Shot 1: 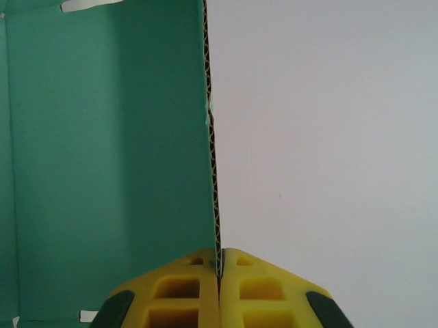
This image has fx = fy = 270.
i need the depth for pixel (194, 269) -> Around 7.6 centimeters.
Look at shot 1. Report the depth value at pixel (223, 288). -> Around 6.6 centimeters.
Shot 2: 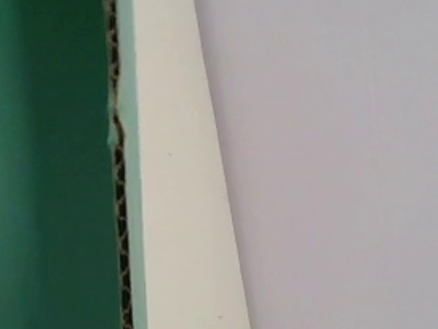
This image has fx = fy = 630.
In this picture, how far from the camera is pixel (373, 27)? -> Around 46.8 centimeters.
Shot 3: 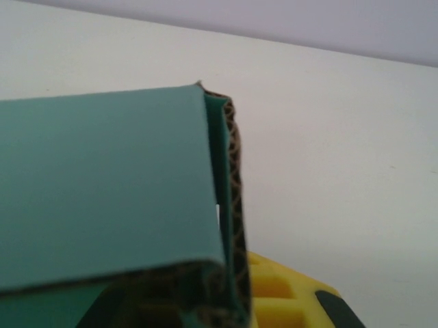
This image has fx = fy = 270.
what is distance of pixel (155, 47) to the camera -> Around 36.9 centimeters.
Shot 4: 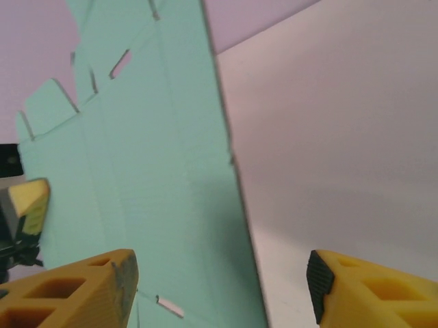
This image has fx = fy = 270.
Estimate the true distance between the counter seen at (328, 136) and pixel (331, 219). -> Around 11.4 centimeters.
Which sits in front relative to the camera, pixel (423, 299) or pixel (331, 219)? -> Pixel (423, 299).
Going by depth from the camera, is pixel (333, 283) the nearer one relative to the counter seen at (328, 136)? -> Yes.
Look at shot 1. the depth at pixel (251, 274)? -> Around 7.3 centimeters.
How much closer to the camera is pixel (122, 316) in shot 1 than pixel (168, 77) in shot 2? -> 36.8 centimeters.
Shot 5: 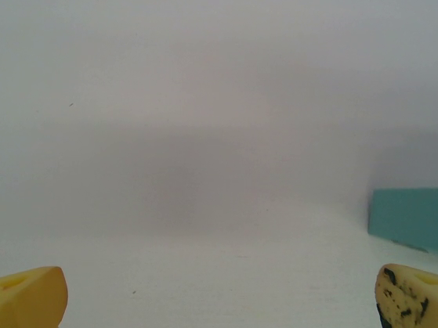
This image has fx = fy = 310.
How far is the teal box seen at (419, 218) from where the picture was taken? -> Around 21.4 centimeters.
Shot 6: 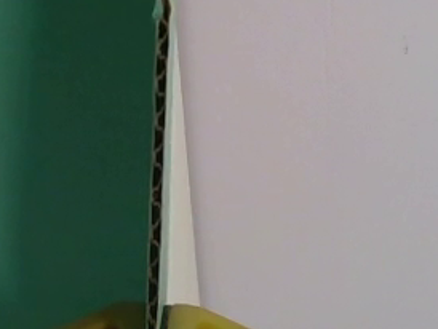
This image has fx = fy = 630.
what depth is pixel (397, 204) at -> Around 53.3 centimeters.
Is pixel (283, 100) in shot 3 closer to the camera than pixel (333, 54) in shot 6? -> Yes.
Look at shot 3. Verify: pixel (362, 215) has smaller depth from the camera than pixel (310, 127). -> Yes.
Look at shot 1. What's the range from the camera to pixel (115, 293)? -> Around 6.4 centimeters.
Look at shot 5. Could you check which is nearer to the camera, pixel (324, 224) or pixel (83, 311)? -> Pixel (83, 311).
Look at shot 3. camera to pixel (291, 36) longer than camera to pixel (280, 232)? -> Yes.
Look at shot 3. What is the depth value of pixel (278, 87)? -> Around 35.6 centimeters.
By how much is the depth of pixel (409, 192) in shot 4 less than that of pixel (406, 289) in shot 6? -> 30.9 centimeters.
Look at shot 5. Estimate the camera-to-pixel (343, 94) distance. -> Around 31.6 centimeters.
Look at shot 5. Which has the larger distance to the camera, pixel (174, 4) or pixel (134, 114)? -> Pixel (174, 4).
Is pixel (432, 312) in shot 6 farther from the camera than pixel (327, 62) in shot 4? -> Yes.
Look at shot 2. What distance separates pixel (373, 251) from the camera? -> Around 50.6 centimeters.
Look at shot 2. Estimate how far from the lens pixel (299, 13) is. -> Around 47.9 centimeters.
